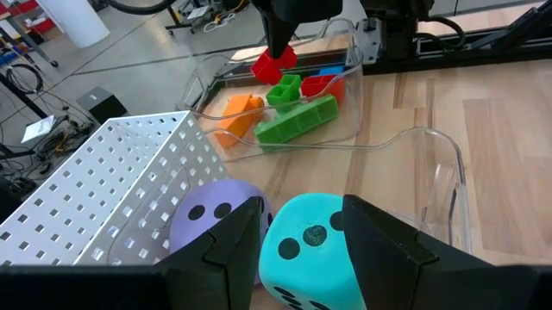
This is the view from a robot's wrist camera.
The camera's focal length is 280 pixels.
depth reading for the spot at <395, 96>:
41.6 centimetres
the spot at <510, 65> distance to camera:
38.7 centimetres
camera distance difference the spot at <169, 116> vs the spot at <223, 189>:
6.6 centimetres
the spot at <399, 102> vs the spot at <404, 147> closest:
the spot at <404, 147>
